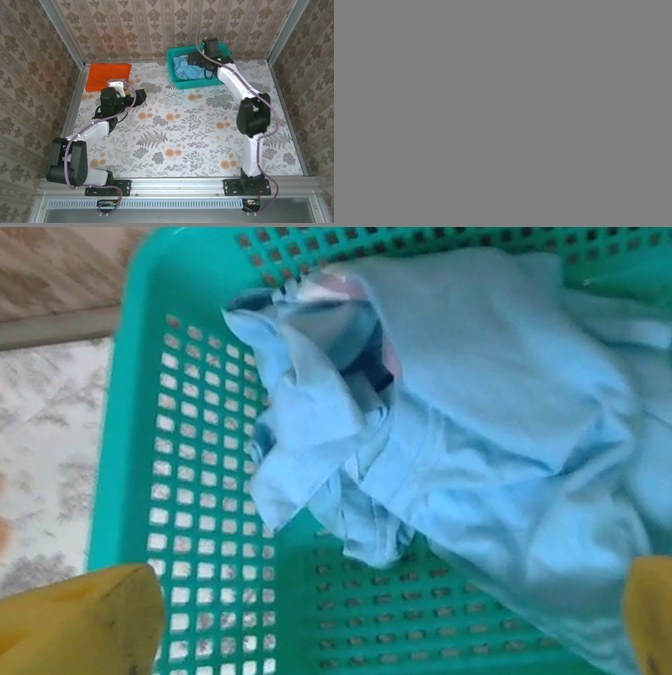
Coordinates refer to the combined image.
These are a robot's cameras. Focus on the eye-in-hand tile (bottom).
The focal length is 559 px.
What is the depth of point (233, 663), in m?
0.244
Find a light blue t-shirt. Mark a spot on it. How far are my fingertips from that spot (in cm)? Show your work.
Where the fingertips would meet: pixel (393, 586), depth: about 9.3 cm
Light blue t-shirt: pixel (497, 403), depth: about 23.3 cm
Forward = object depth - fingertip depth = 23.3 - 9.3 = 14.0 cm
Right of the fingertips: about 4.5 cm
Down from the fingertips: about -2.3 cm
Total distance = sqrt(forward^2 + right^2 + down^2) = sqrt(14.0^2 + 4.5^2 + (-2.3)^2) = 14.9 cm
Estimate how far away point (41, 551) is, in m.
0.351
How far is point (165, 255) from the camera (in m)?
0.272
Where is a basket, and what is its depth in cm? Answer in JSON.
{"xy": [127, 403], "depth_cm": 24.0}
